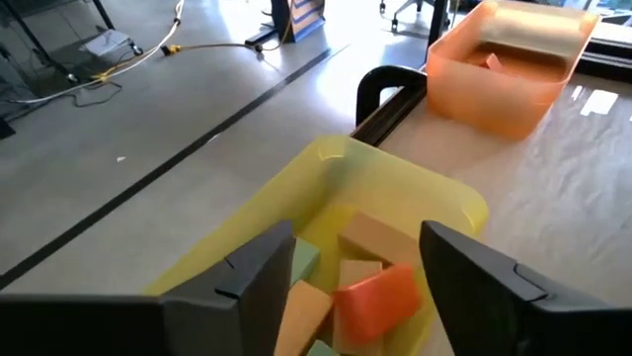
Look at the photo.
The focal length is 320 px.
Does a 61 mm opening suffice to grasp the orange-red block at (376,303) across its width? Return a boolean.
True
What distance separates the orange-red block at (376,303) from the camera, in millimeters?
Measured from the camera, the orange-red block at (376,303) is 188 mm away.
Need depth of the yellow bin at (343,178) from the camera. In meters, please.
Measured from the camera, the yellow bin at (343,178) is 0.261 m away.
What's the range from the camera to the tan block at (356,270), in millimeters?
The tan block at (356,270) appears at a camera distance of 217 mm.
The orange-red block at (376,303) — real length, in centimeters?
Based on the photo, the length of the orange-red block at (376,303) is estimated at 5.0 cm.
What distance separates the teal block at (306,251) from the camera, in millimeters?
The z-distance from the camera to the teal block at (306,251) is 232 mm.
